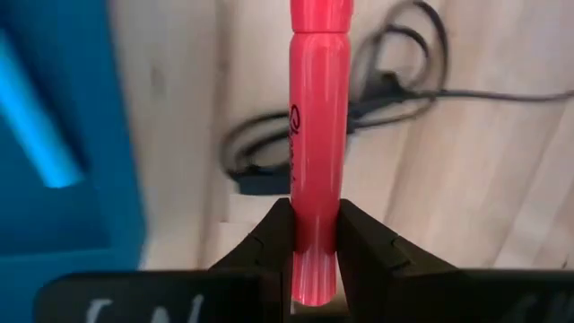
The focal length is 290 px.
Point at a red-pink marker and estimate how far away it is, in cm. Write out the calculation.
Pixel: (315, 135)
Edges: (290, 152), (343, 153)
Apparent size = sqrt((343 - 290)^2 + (153 - 152)^2) = 53 px
Physical size ≈ 1.6 cm
Depth = focal length * physical size / apparent size = 290 * 1.6 / 53 = 8.8 cm
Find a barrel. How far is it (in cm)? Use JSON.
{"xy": [314, 223], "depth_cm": 9.0}
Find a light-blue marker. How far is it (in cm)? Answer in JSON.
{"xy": [37, 126], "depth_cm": 16.7}
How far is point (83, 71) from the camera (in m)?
0.17
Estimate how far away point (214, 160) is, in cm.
21.0
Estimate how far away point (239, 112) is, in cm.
20.1
